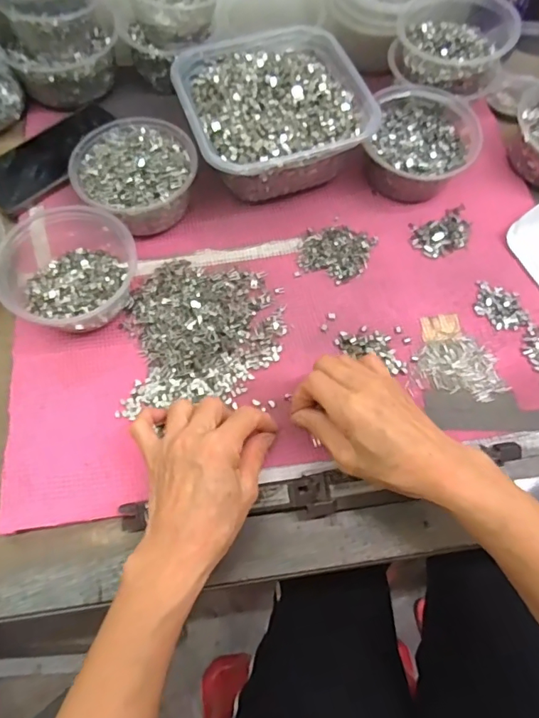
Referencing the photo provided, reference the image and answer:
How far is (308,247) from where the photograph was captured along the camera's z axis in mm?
483

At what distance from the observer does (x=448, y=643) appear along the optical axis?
1.755 feet

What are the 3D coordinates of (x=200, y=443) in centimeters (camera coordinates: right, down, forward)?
(-4.6, 5.7, 33.3)

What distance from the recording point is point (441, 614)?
54.6cm

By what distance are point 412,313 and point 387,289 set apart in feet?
0.109

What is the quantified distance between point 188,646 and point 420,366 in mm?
814

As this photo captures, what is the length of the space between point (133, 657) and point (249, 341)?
0.821 feet

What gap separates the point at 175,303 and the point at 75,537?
0.693ft

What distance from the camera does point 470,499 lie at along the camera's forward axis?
316 mm

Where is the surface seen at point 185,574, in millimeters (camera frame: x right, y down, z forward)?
(-52, 133, 306)

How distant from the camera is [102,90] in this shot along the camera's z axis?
1.811 ft

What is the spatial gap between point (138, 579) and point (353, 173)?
1.425 feet

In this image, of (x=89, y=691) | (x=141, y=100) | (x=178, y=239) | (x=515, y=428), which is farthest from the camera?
(x=141, y=100)

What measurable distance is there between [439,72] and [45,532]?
1.802 ft

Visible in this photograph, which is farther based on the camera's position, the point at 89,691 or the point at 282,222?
the point at 282,222

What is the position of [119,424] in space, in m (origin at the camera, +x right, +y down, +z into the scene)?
(-0.124, 0.054, 0.410)

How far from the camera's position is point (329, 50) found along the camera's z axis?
500 millimetres

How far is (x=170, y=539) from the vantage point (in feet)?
1.026

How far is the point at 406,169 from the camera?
46.4cm

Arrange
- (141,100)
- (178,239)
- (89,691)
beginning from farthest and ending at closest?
1. (141,100)
2. (178,239)
3. (89,691)

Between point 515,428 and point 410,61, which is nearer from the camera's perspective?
point 515,428

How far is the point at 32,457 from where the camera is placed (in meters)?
0.398

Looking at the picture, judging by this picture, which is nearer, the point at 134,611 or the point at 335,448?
the point at 134,611
